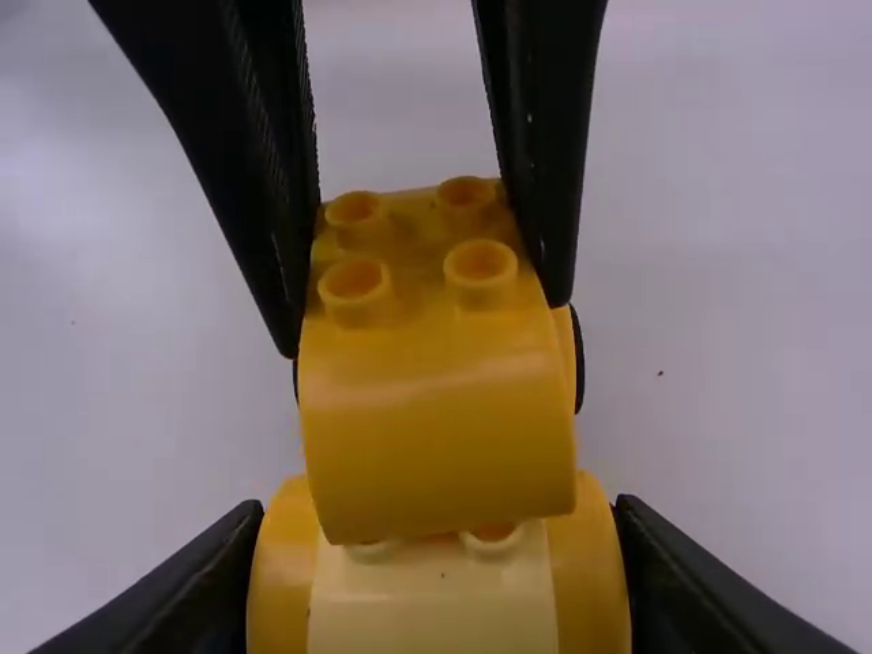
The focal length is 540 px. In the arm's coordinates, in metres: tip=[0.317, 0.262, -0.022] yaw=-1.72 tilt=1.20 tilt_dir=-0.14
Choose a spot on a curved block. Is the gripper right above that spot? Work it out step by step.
Curved block: at (436, 436)
Spot straight below the gripper: (441, 529)
Error right in the picture ≈ 0.001 m
Error up in the picture ≈ -0.004 m
Picture right, in the arm's axes = (cos(yaw), sin(yaw)) = (cos(-1.72), sin(-1.72)) = (-0.149, -0.989)
Picture up, in the arm's axes = (-sin(yaw), cos(yaw)) = (0.989, -0.149)
Move = error right × picture right + error up × picture up = 0.001 × (-0.149, -0.989) + (-0.004) × (0.989, -0.149) = (-0.004, 0.000) m
New position = tip + move = (0.317, 0.262) + (-0.004, 0.000) = (0.313, 0.262) m
Distance to move = √((-0.004)² + 0.000²) = 0.004 m
Lined up (within 0.02 m)? 0.004 < 0.02, so yes
